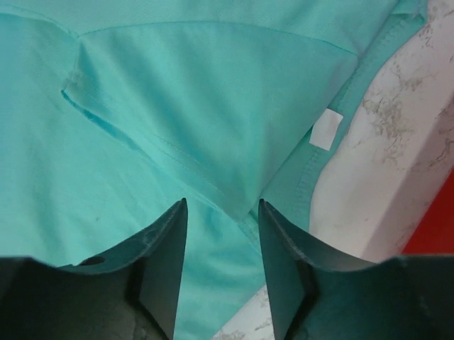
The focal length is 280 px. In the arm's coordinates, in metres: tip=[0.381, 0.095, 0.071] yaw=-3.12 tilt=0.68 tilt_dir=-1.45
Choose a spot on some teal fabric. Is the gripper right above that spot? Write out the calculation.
Teal fabric: pixel (139, 105)
Spot straight below the gripper: (229, 184)
Gap right in the image ≈ -0.066 m
Gap up in the image ≈ 0.057 m
Image right, in the arm's axes = (cos(yaw), sin(yaw)) = (cos(-3.12), sin(-3.12)) = (-1.000, -0.022)
Image up, in the arm's axes = (-sin(yaw), cos(yaw)) = (0.022, -1.000)
Move = gap right × image right + gap up × image up = -0.066 × (-1.000, -0.022) + 0.057 × (0.022, -1.000) = (0.067, -0.056) m
New position = tip + move = (0.381, 0.095) + (0.067, -0.056) = (0.448, 0.039) m
Distance to move = √(0.067² + (-0.056)²) = 0.087 m
Lined up (within 0.02 m)? 0.087 ≥ 0.02, so no
